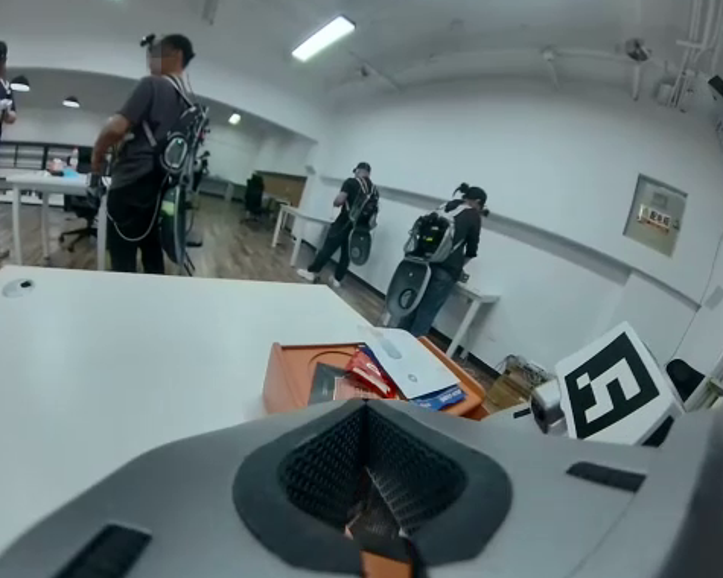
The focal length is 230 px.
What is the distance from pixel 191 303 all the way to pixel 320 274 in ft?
9.093

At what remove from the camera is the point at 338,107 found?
376.1 centimetres

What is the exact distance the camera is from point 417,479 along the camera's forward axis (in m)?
0.066

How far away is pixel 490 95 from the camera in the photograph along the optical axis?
6.172ft

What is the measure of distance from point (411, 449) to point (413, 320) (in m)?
1.676

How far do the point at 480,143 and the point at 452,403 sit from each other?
8.908 ft

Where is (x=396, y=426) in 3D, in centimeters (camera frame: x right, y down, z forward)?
(1.4, 5.4, 8.2)

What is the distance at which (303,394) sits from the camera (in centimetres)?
19.1

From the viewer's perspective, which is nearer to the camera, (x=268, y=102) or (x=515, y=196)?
(x=515, y=196)

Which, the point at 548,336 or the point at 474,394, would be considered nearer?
the point at 474,394

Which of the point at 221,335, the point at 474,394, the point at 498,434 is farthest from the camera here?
the point at 221,335

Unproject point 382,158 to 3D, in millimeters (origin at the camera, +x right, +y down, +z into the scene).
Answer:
(303, -1857, 3015)

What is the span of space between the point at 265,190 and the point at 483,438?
18.999 ft

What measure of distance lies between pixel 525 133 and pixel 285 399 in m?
2.760

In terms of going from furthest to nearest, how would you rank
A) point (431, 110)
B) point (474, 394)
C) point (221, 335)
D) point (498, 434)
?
1. point (431, 110)
2. point (221, 335)
3. point (474, 394)
4. point (498, 434)

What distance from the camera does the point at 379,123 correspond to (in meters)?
3.040

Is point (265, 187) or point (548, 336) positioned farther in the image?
point (265, 187)

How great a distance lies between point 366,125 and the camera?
10.633 ft

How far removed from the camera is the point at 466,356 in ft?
7.226

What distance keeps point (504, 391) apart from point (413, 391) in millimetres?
2031

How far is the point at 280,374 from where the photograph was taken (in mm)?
202

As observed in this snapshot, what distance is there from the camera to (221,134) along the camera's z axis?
399.6 centimetres

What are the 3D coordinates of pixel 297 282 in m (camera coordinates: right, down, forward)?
(-0.748, -0.080, 2.642)
